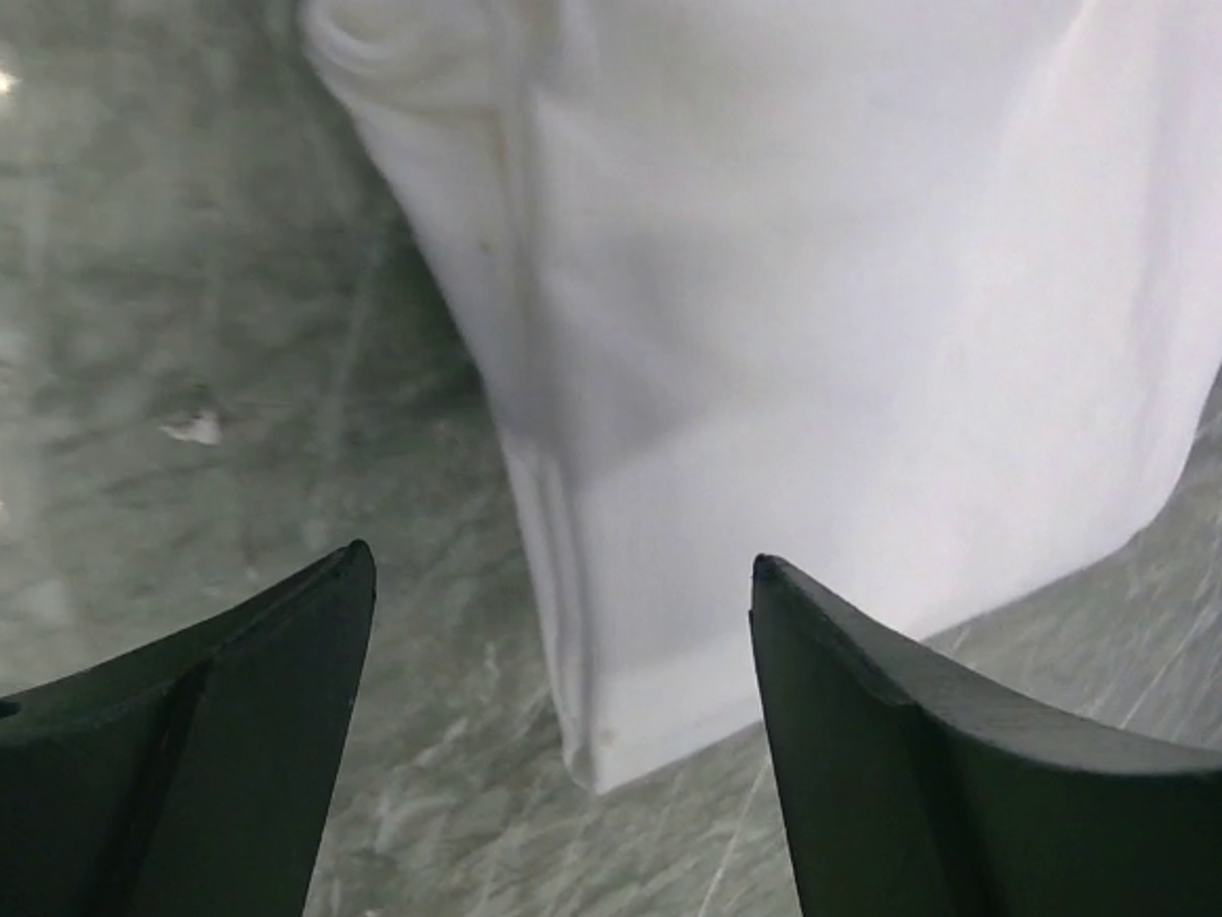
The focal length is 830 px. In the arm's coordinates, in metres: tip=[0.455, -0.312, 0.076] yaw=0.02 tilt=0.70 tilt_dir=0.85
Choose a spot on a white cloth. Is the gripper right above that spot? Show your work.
White cloth: pixel (840, 268)
Going straight down, the gripper lands at: (450, 468)
Error right in the picture ≈ 0.086 m
Error up in the picture ≈ 0.045 m
Picture right, in the arm's axes = (cos(yaw), sin(yaw)) = (cos(0.02), sin(0.02)) = (1.000, 0.020)
Picture up, in the arm's axes = (-sin(yaw), cos(yaw)) = (-0.020, 1.000)
Move = error right × picture right + error up × picture up = 0.086 × (1.000, 0.020) + 0.045 × (-0.020, 1.000) = (0.085, 0.047) m
Goal = tip + move = (0.455, -0.312) + (0.085, 0.047) = (0.540, -0.265) m
Distance to move = √(0.085² + 0.047²) = 0.097 m
Lined up (within 0.02 m)? 0.097 ≥ 0.02, so no
